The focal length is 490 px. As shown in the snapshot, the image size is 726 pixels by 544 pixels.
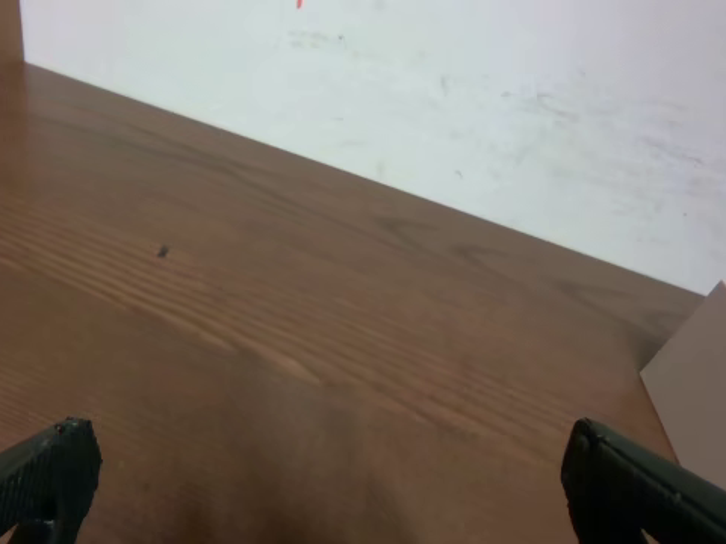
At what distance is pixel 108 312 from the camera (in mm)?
315

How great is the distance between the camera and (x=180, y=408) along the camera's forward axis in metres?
0.274

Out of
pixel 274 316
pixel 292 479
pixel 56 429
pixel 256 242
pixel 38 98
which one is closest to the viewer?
pixel 56 429

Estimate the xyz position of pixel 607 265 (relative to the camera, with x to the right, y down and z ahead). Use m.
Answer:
(0.292, -0.008, 0.614)

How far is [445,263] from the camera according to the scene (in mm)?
505

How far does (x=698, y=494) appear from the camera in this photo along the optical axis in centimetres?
6.9

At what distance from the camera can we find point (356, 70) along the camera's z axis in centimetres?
56.7

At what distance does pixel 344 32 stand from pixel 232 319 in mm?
372

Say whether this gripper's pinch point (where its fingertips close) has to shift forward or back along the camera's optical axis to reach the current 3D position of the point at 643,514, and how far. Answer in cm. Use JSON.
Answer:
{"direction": "back", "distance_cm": 2.3}

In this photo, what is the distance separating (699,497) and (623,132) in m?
0.558

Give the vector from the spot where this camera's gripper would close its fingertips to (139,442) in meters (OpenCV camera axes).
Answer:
(-0.109, 0.056, 0.154)

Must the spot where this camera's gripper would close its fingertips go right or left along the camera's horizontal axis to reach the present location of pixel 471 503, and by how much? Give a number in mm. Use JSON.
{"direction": "right", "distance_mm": 70}

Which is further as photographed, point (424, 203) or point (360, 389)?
point (424, 203)

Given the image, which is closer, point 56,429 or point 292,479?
point 56,429

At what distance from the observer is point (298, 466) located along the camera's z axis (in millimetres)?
268

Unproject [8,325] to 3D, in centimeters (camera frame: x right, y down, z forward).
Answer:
(-21.7, 3.3, 28.1)

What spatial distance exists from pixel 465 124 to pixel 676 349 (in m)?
0.314

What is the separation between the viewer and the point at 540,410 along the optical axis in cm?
36.6

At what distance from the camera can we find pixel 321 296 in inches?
15.73

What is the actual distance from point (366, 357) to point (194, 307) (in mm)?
129

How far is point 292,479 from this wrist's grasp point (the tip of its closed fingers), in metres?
0.185

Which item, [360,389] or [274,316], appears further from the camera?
[274,316]

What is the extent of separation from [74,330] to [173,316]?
62 millimetres

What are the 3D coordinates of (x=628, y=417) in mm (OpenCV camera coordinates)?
(202, 112, 390)

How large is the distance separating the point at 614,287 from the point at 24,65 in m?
0.797

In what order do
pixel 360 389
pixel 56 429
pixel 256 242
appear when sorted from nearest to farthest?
pixel 56 429 < pixel 360 389 < pixel 256 242

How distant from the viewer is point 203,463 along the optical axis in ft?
0.825
